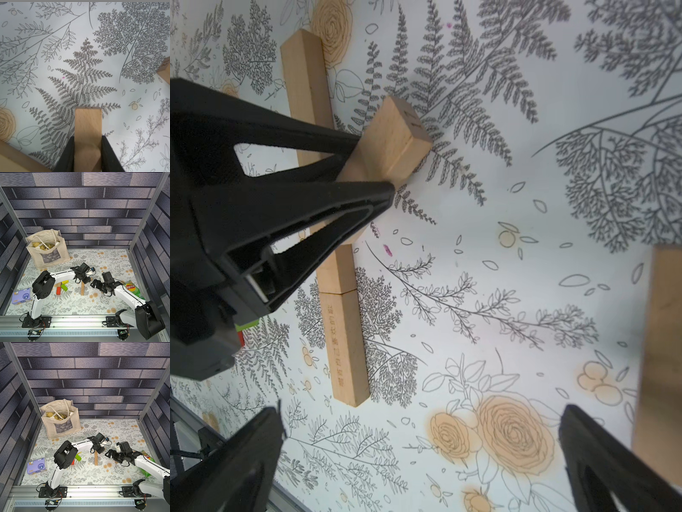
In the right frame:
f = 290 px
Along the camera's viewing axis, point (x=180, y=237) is 0.078 meters out.
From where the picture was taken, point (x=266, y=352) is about 0.291 meters away.
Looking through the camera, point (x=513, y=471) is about 0.149 meters away.
